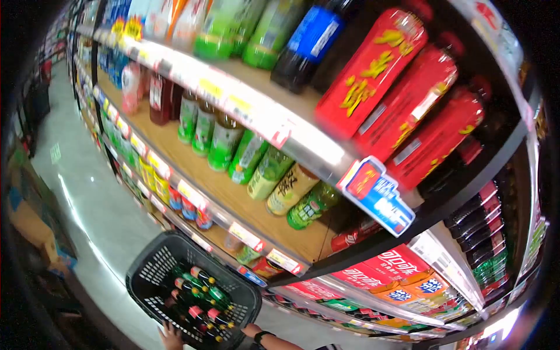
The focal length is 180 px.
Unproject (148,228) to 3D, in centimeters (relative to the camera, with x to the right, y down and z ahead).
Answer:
(-100.3, 37.7, 105.2)

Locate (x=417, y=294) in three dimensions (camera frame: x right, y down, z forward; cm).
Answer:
(42.8, 36.3, 35.0)

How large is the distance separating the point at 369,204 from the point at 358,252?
0.16 metres

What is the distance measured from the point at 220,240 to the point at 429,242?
0.66 meters

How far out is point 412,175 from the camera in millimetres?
208

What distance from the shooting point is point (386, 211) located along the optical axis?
217 millimetres

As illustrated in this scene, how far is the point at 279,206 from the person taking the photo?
0.43 m

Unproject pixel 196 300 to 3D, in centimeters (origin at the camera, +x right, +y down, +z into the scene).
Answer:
(-43.9, 62.9, 69.4)

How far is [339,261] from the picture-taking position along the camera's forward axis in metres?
0.37

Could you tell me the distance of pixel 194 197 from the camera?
1.352 ft

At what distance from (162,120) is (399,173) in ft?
2.01

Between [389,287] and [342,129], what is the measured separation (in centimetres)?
49.0

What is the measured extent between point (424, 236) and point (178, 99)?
689 mm

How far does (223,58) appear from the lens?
233 mm

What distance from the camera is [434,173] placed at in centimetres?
27.8

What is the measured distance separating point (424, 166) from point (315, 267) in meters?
0.35

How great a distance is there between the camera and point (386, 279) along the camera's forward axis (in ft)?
1.19

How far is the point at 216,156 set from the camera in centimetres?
42.8
